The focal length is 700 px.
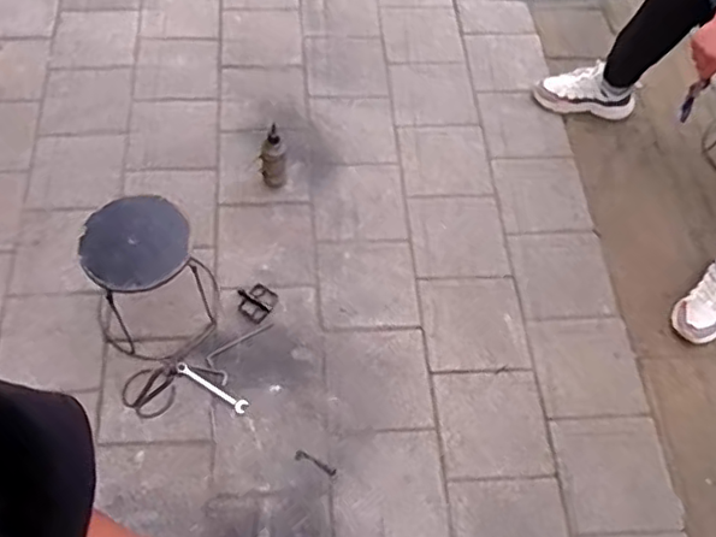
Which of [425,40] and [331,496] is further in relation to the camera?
[425,40]

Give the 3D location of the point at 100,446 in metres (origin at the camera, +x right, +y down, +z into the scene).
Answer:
(-0.541, 0.373, 1.449)

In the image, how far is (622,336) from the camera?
171.2 centimetres

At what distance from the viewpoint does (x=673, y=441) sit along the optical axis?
5.334 feet

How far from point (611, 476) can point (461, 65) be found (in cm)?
123.0

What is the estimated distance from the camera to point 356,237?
1.80 metres

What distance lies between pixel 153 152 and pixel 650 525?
4.883 ft

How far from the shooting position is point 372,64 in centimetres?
210.5

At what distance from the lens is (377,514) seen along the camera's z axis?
1467mm

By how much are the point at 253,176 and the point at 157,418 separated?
2.194 feet

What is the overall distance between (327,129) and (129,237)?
29.30 inches

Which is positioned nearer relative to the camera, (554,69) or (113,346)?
(113,346)

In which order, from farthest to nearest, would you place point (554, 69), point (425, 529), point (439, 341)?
point (554, 69) > point (439, 341) > point (425, 529)

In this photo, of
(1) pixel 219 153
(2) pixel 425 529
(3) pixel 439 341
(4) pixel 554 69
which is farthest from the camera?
(4) pixel 554 69

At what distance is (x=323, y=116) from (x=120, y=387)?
92.3 centimetres

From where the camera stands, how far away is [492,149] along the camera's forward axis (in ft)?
6.42

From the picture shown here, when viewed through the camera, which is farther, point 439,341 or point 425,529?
point 439,341

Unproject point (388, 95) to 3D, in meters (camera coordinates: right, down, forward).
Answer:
(0.087, -0.502, 2.041)

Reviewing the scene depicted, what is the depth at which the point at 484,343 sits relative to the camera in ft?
5.49

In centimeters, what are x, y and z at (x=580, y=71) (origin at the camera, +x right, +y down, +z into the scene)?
(63.0, -55.8, 201.1)

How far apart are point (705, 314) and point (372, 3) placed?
4.479 feet

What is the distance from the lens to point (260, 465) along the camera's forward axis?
4.874 ft

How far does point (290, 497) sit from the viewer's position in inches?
57.46
